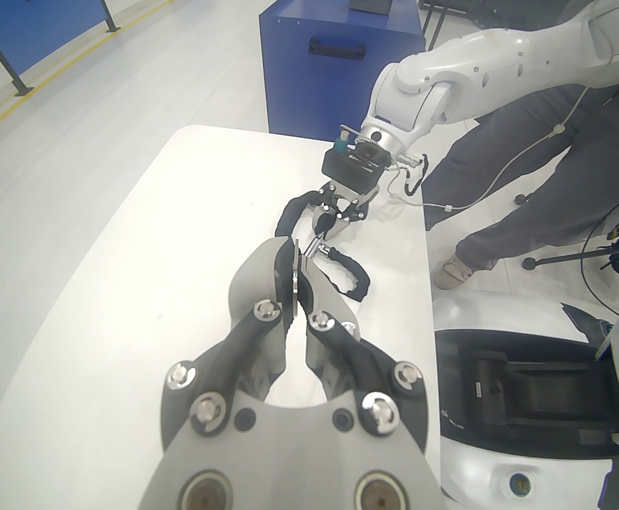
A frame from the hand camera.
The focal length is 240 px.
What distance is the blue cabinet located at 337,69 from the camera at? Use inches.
23.8 inches
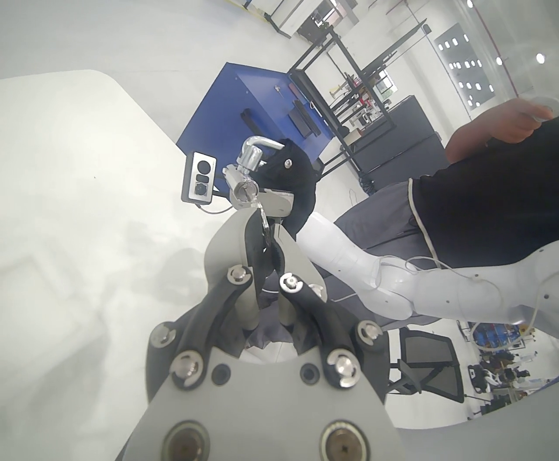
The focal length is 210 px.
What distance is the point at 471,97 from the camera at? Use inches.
164.2 inches
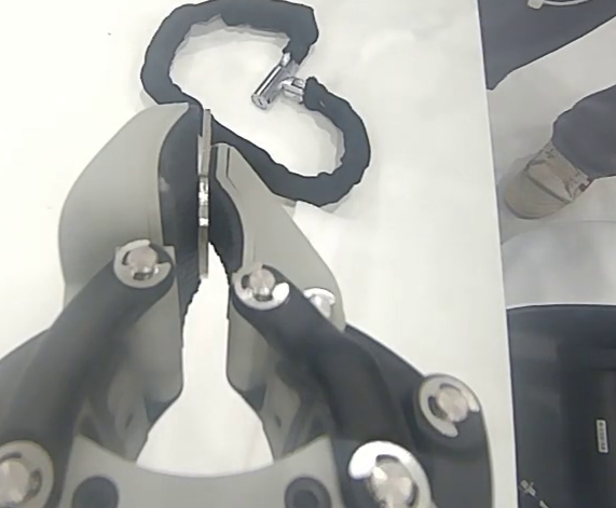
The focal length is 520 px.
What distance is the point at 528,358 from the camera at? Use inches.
33.6 inches
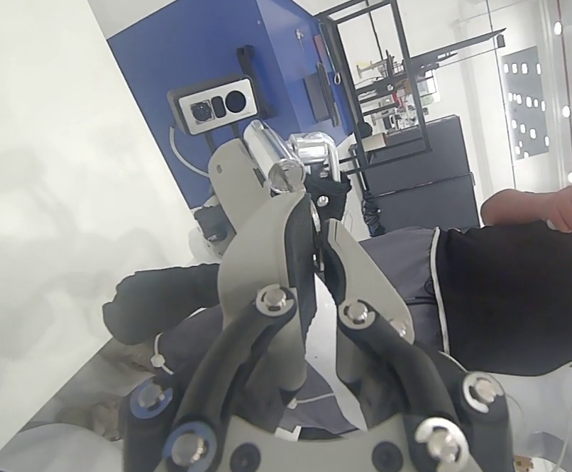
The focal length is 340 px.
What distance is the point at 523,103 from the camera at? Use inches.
201.7 inches
